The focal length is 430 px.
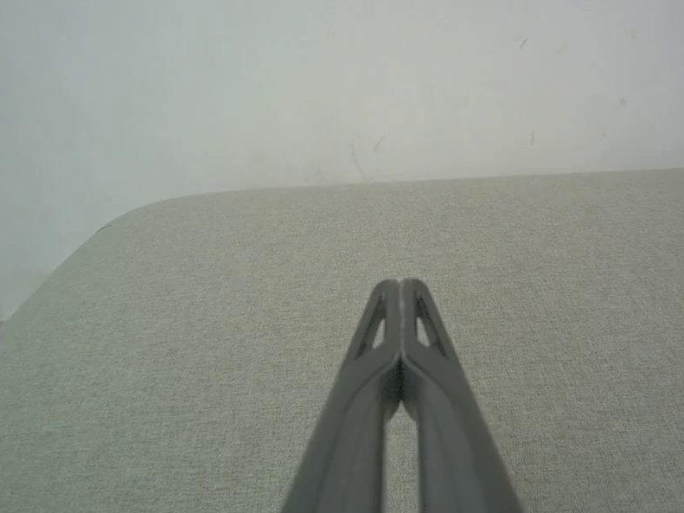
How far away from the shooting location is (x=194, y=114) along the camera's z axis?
0.63 meters

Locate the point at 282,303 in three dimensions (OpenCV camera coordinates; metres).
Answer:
(-0.044, 0.035, 0.335)

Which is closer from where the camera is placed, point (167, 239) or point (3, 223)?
point (167, 239)

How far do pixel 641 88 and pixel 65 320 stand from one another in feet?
2.35

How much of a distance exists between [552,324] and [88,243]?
17.67 inches

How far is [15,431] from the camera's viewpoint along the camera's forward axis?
11.28 inches

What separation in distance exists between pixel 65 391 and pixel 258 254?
164 mm

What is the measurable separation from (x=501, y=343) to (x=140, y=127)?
601mm

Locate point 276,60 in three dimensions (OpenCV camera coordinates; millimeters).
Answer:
(-88, -263, 570)

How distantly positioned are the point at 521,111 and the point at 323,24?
297 mm

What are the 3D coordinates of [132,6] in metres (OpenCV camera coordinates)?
(-0.262, -0.314, 0.549)

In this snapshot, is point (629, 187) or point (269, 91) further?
point (269, 91)

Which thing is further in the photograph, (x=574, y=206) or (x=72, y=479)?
(x=574, y=206)

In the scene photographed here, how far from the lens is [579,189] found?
0.40 meters

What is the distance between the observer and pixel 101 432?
0.28 m

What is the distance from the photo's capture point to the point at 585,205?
370 mm

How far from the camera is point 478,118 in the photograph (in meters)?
0.58

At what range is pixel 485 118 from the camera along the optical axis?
1.906ft

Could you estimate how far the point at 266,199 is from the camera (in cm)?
49.0

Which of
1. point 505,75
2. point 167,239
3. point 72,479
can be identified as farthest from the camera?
point 505,75

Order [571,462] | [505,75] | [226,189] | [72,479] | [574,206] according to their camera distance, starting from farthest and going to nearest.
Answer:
[226,189] → [505,75] → [574,206] → [72,479] → [571,462]

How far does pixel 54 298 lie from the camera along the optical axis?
0.39 metres

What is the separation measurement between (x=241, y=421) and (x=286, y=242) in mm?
179
